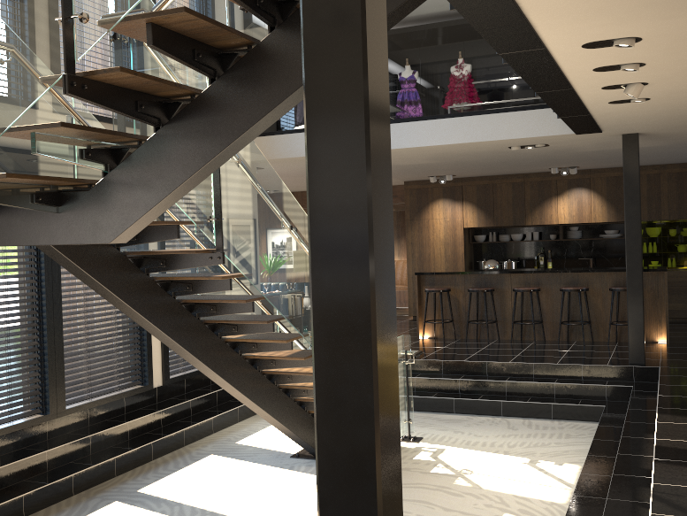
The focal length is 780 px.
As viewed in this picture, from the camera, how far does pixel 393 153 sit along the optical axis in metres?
10.4

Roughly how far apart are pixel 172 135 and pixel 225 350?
9.55 feet

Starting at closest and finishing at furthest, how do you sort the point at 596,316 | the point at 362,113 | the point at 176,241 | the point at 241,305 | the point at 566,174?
1. the point at 362,113
2. the point at 241,305
3. the point at 176,241
4. the point at 596,316
5. the point at 566,174

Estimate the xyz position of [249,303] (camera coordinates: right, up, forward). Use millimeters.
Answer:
(-652, -313, 5432)

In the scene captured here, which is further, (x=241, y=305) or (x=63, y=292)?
(x=63, y=292)

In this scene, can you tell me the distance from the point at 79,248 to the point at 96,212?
1.10 metres

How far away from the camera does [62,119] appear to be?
16.9 ft

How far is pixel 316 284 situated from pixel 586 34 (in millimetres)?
3245

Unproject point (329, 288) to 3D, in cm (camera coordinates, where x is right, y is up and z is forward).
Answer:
(-4, -8, 200)

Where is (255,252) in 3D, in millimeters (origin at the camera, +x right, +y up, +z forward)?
(-605, 36, 5341)

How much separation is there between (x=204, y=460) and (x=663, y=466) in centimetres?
426

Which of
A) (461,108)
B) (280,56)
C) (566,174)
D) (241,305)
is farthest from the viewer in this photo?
(461,108)

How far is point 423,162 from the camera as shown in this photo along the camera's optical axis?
11.8 meters

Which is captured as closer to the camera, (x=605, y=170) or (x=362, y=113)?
(x=362, y=113)

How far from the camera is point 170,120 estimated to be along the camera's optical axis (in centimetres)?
330

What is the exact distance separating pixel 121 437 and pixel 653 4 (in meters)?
6.08

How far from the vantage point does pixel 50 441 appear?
708 cm

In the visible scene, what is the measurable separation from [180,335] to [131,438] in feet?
9.60

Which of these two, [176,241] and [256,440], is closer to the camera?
[176,241]

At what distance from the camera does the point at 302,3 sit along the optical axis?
200 cm

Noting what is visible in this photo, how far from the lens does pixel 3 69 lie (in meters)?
2.99

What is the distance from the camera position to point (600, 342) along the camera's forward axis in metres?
11.2

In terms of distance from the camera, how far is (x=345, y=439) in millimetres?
1997
